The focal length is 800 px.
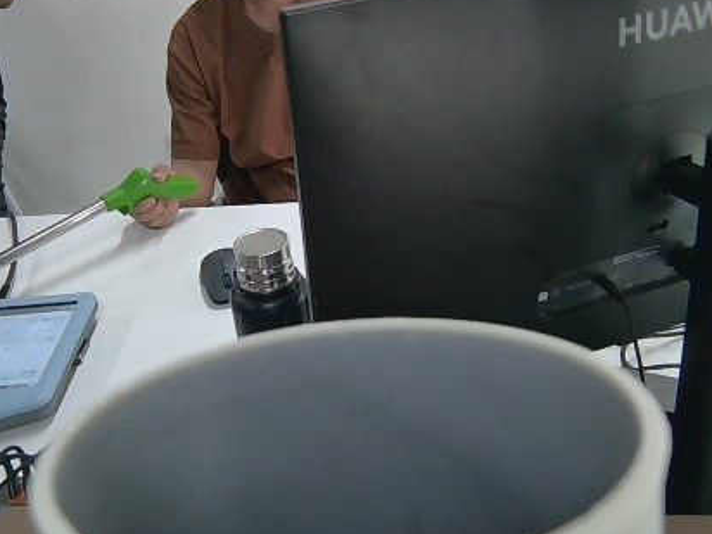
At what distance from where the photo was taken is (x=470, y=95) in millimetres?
498

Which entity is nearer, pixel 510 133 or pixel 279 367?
pixel 279 367

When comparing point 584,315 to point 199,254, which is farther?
point 199,254

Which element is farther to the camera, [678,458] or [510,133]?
[678,458]

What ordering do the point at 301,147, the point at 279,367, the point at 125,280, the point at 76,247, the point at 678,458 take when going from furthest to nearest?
the point at 76,247
the point at 125,280
the point at 678,458
the point at 301,147
the point at 279,367

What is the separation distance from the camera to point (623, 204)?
0.59 metres

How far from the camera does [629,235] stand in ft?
2.00

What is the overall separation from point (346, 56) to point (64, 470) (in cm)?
37.7

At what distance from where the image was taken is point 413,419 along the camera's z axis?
0.15m

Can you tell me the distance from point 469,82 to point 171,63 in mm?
1081

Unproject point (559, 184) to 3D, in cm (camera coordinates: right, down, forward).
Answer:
(13.9, -5.7, 55.7)

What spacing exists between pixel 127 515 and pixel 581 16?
455mm

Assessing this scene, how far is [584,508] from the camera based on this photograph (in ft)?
0.42

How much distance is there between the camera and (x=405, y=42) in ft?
1.53

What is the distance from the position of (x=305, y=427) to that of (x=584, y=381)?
5.1 cm

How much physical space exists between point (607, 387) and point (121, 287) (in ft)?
3.28

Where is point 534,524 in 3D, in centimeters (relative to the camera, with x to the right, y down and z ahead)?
(3.0, 4.3, 13.7)

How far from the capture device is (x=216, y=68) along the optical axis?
143.9 cm

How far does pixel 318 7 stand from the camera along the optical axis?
1.446ft

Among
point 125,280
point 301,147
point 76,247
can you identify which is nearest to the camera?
point 301,147

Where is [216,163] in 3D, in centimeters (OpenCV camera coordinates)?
(-26.3, -19.6, 149.3)

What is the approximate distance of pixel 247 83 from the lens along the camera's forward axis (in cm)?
143.4

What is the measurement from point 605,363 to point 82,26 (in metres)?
2.49
